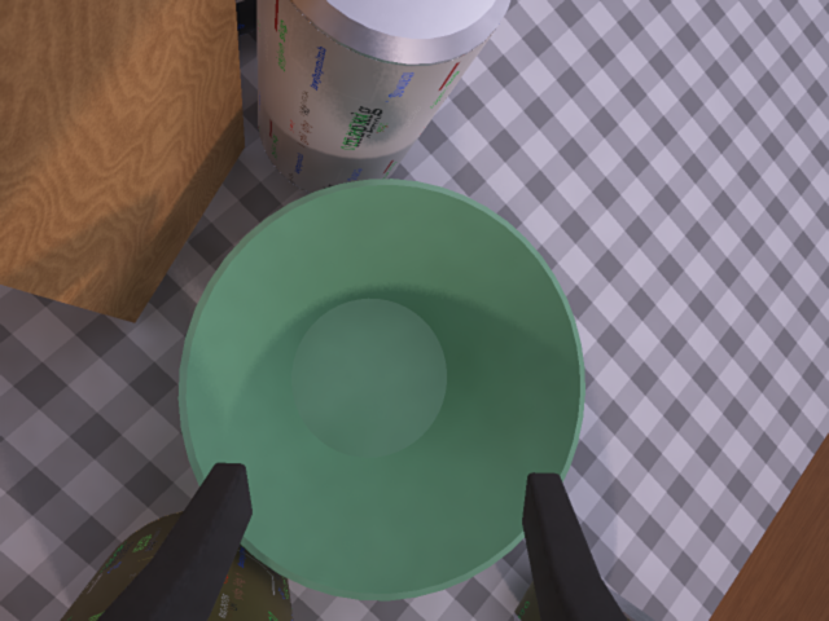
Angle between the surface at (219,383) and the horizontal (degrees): 59
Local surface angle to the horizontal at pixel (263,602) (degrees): 90
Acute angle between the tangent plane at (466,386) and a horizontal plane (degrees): 53
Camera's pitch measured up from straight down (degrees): 17
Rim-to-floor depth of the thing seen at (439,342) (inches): 2.1
